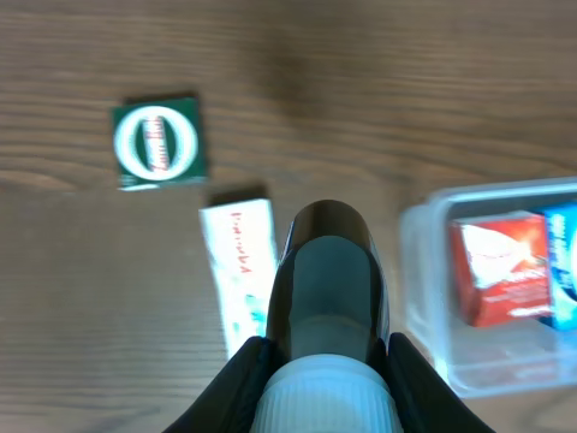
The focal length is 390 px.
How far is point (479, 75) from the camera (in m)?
0.346
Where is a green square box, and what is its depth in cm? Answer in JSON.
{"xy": [160, 152], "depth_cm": 29.3}
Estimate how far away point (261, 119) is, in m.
0.327
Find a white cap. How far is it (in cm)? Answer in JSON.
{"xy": [326, 392], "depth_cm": 7.0}
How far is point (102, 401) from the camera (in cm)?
31.3
